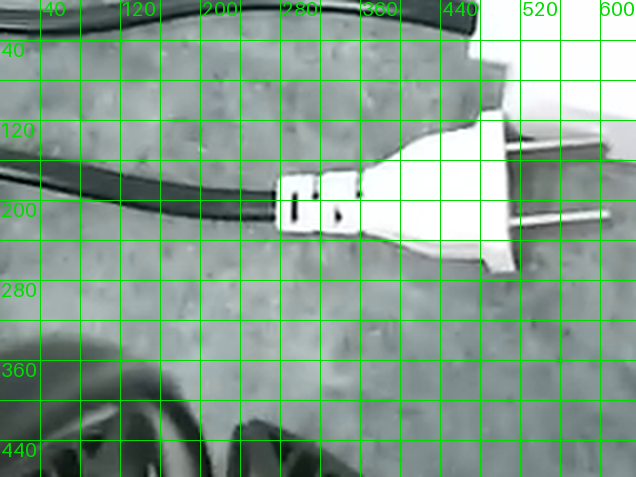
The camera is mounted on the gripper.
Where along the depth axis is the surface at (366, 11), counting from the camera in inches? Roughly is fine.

8 in

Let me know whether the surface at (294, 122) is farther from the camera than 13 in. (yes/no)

No

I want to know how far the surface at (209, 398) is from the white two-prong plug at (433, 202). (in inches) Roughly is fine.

2 in

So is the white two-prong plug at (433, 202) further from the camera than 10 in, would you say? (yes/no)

No

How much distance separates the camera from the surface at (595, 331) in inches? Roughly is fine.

7 in

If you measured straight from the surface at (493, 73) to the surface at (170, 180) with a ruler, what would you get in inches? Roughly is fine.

2 in

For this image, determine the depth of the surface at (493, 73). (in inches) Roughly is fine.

8 in

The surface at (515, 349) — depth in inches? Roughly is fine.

7 in

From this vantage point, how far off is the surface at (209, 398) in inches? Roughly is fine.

7 in

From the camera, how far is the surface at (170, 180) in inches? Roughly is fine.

8 in

